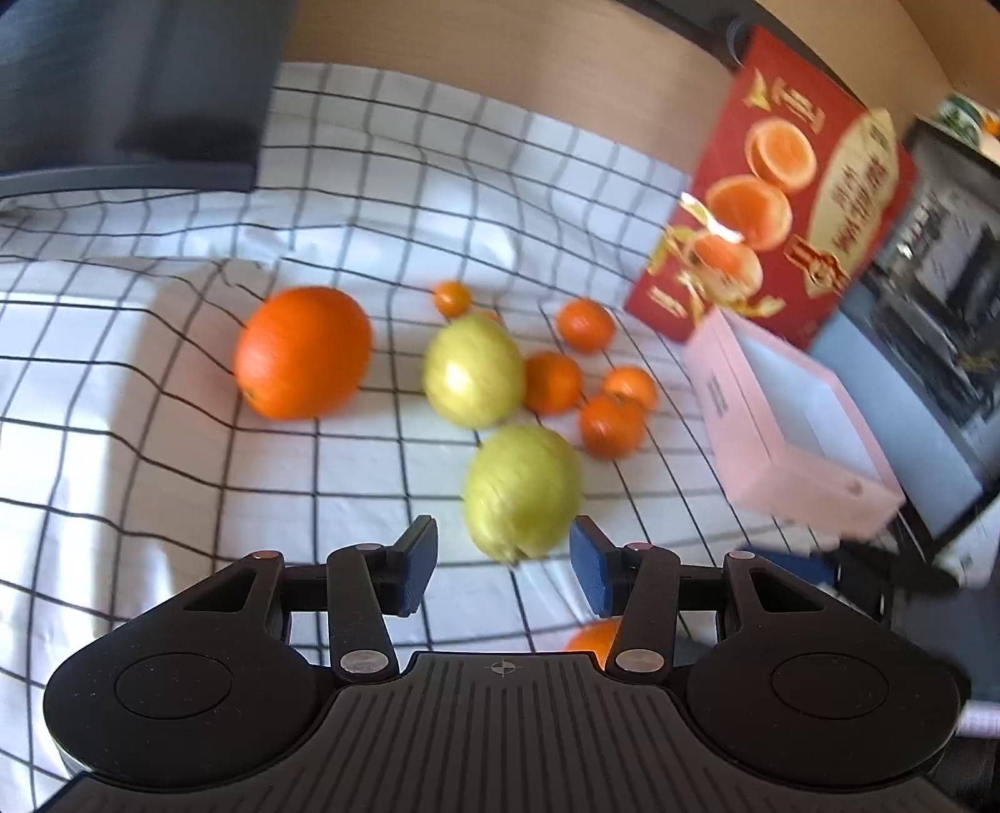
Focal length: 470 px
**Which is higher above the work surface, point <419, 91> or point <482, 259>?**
Point <419, 91>.

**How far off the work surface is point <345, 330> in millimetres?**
54 millimeters.

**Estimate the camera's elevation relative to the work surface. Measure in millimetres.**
200 millimeters.

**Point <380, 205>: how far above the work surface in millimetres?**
59 millimeters.

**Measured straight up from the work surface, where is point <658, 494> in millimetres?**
0 millimeters.

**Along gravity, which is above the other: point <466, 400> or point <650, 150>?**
Point <650, 150>.

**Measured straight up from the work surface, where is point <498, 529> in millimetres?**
34 millimeters.

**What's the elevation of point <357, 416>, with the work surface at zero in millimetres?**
0 millimeters.

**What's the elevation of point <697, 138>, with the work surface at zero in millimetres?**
206 millimeters.

